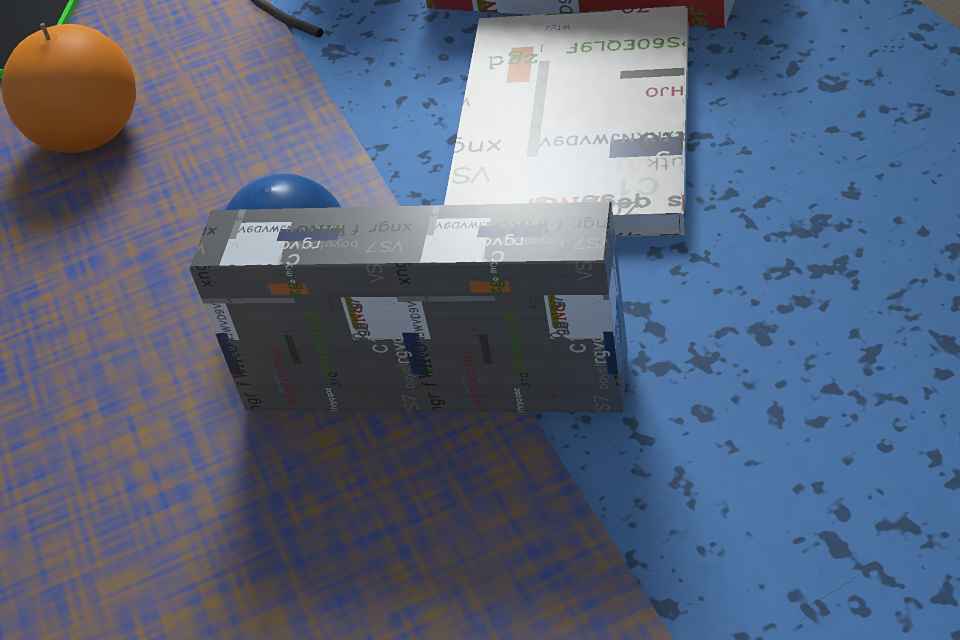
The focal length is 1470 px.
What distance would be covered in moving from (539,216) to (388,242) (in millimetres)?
66

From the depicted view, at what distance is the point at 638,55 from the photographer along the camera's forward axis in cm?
84.2

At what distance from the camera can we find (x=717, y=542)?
2.034ft

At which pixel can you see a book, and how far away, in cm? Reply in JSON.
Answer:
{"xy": [579, 115], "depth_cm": 81.1}

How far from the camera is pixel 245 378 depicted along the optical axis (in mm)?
692

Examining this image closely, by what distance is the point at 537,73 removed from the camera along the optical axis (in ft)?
2.77

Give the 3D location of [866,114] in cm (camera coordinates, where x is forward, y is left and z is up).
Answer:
(80.0, -21.1, 11.2)

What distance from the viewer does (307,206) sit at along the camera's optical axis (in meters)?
0.72

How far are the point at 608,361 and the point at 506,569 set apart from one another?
0.10m

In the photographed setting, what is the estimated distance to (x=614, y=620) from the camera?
59.9 cm

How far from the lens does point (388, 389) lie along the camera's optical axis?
684mm

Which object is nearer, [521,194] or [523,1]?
[521,194]

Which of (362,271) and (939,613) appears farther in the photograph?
(362,271)

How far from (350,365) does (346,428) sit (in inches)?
1.39

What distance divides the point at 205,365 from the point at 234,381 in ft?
0.15

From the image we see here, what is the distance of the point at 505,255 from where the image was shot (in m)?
0.62

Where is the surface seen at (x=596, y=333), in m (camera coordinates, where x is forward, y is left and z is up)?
(0.638, -0.051, -0.006)

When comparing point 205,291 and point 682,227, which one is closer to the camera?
point 205,291
